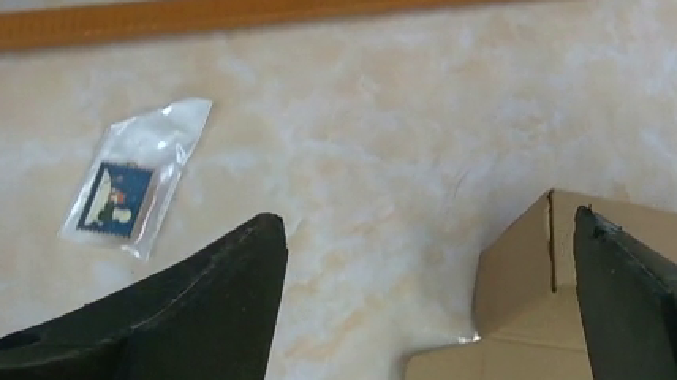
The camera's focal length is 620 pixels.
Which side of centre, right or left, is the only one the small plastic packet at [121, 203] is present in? left
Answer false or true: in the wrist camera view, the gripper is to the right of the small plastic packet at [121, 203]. true
